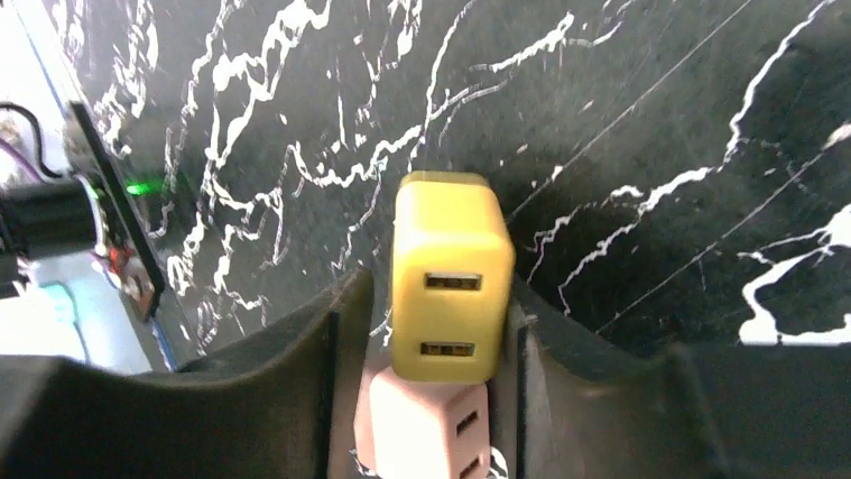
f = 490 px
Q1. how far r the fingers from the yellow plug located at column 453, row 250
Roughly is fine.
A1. 0.04m

